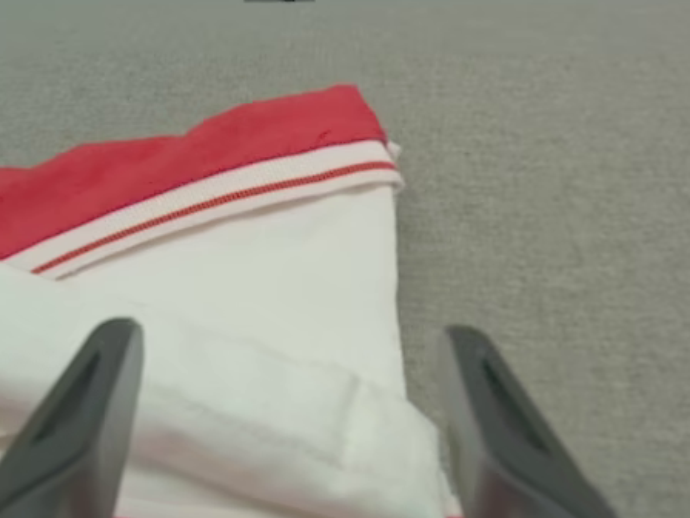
Depth to point (333, 211), please. I need it in centimetres.
Approximately 19.8 centimetres.
Point (347, 253) or point (227, 56): which one is farther away from the camera?
Point (227, 56).
hey which is further back, point (673, 48) or point (259, 276)
Point (673, 48).
What's the camera's distance to point (0, 148), in centimetres?
Approximately 25.5 centimetres.
